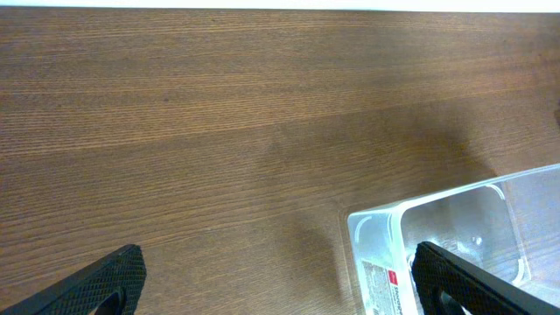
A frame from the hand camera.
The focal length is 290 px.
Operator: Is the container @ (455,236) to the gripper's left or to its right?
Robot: Right.
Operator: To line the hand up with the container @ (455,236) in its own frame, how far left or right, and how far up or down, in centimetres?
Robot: 24.3 centimetres right, then 19.9 centimetres down.
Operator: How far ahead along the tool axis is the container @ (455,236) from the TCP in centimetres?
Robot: 23.4 centimetres.
